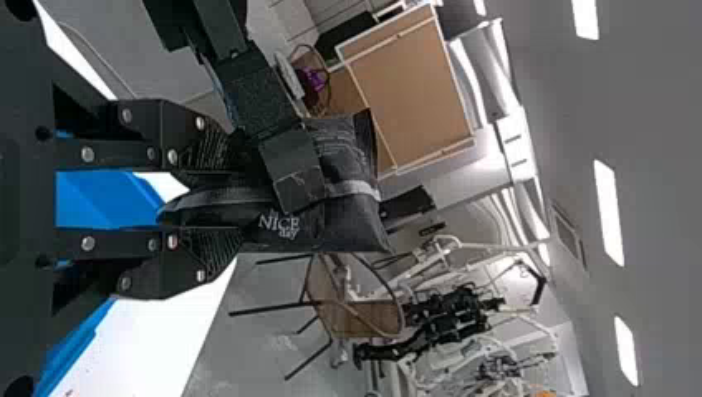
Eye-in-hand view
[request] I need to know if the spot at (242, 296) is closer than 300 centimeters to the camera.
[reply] Yes.
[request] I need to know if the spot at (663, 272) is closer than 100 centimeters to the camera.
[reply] No.
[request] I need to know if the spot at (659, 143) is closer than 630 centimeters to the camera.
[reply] Yes.
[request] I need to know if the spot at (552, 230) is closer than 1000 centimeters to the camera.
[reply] Yes.
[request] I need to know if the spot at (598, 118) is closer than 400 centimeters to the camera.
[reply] Yes.
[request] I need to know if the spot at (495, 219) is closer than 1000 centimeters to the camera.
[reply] Yes.
